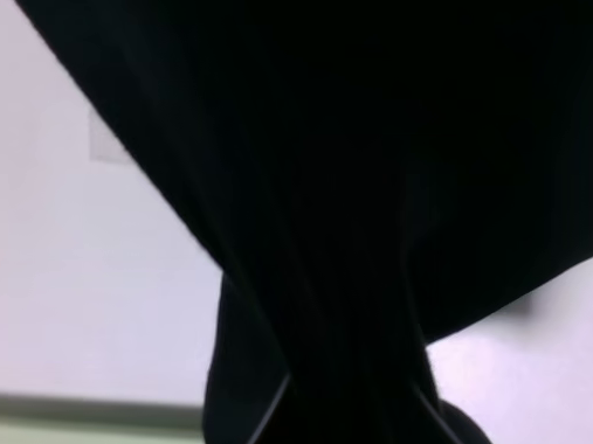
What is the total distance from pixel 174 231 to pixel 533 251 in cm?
14.6

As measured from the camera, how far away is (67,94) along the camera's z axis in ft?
0.977

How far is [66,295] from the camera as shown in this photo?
1.085ft

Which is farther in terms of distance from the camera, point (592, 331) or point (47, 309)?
point (47, 309)

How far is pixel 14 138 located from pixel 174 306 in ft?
0.329

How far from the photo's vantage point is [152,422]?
338mm

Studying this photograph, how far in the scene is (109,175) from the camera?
1.000 feet

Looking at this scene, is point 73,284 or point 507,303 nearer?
point 507,303

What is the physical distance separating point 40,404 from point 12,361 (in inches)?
1.00

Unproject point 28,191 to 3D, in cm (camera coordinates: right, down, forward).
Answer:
(-11.8, -1.4, 31.8)

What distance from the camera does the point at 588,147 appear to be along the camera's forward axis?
245mm

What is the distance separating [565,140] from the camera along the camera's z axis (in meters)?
0.245

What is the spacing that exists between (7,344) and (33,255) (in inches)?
2.05

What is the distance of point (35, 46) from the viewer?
11.61 inches

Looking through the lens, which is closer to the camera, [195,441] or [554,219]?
[554,219]

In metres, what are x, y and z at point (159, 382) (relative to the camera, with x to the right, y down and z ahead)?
(-0.063, 0.074, 0.331)

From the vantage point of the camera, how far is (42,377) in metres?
0.349

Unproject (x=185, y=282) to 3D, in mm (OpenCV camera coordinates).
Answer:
(-48, 26, 311)

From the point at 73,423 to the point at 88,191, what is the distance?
12.1cm

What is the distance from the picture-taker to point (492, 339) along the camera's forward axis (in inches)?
11.02

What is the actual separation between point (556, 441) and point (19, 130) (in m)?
0.258
